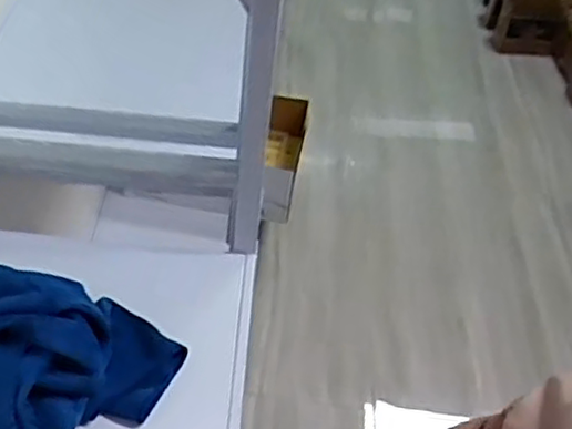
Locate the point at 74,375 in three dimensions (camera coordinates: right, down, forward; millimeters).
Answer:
(-183, 140, 654)

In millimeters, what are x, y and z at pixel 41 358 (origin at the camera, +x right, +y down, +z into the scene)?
(-210, 124, 644)

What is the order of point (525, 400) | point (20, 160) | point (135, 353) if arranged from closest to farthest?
point (525, 400) → point (135, 353) → point (20, 160)

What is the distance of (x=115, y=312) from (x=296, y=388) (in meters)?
1.190

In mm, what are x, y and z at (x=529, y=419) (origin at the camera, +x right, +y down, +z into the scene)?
(128, 109, 428)

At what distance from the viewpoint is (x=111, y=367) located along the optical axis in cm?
68.2

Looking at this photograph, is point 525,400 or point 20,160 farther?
point 20,160

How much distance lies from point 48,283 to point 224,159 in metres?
0.241

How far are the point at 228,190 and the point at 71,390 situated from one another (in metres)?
0.278

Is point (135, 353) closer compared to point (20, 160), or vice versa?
point (135, 353)

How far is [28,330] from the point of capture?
0.639m

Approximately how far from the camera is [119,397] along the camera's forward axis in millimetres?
676

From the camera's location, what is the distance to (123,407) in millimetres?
675

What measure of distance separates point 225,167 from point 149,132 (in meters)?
0.099

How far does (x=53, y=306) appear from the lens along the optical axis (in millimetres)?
650

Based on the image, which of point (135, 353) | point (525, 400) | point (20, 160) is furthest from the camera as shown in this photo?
point (20, 160)

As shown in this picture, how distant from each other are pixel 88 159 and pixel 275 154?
158.6cm

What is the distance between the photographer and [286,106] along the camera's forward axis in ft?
7.358

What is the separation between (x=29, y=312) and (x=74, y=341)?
0.154 ft

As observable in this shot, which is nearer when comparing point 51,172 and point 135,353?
point 135,353

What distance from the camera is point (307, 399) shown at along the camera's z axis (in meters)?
1.874

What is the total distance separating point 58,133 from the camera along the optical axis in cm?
82.5

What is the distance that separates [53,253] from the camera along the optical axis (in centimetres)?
84.8
